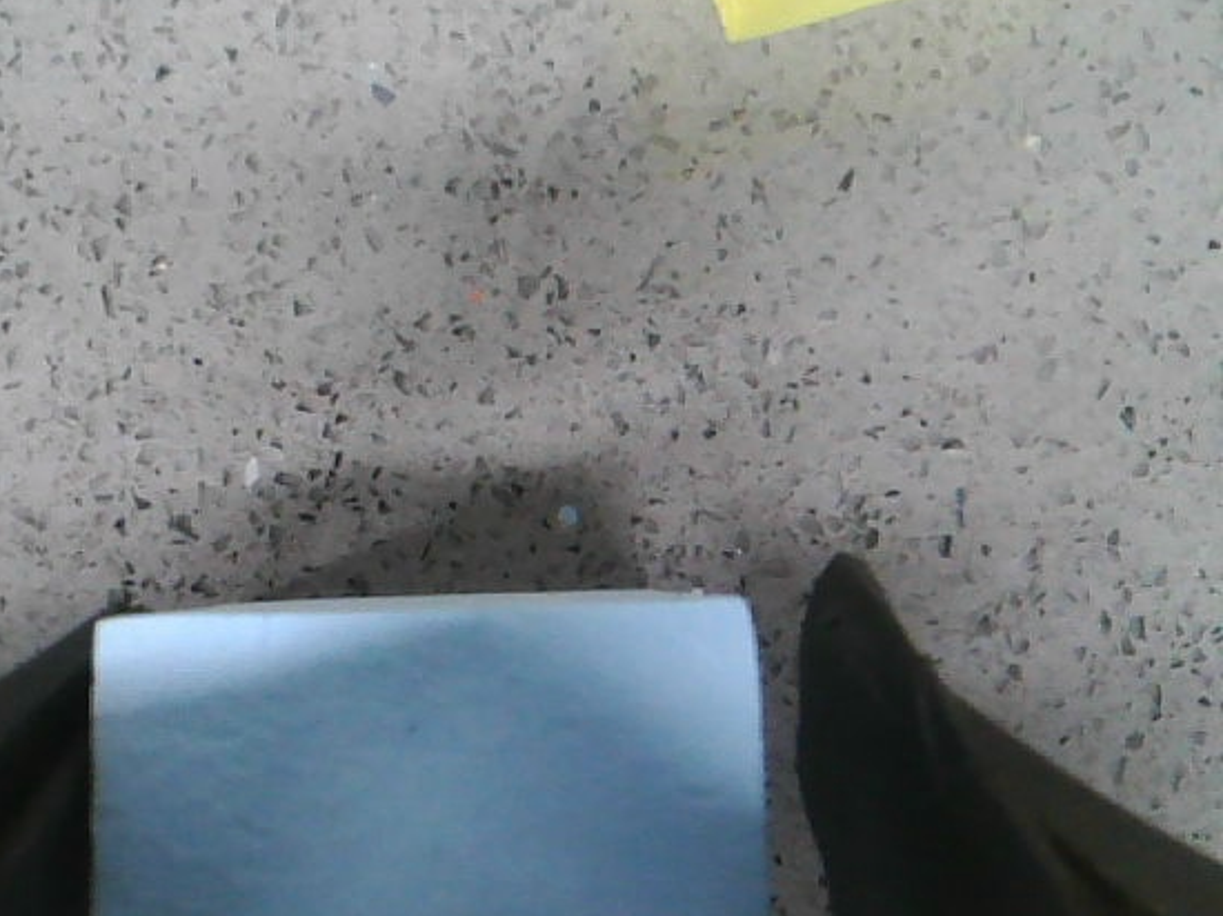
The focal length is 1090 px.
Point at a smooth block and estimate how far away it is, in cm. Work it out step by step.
Pixel: (459, 817)
Edges: (96, 817), (763, 817)
Apparent size = 763 − 96 = 667 px
Physical size ≈ 5.7 cm
Depth = focal length × physical size ÷ apparent size = 1090 × 5.7 ÷ 667 = 9.3 cm
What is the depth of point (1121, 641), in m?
0.16
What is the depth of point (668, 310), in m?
0.16
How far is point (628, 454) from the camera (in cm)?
15.8
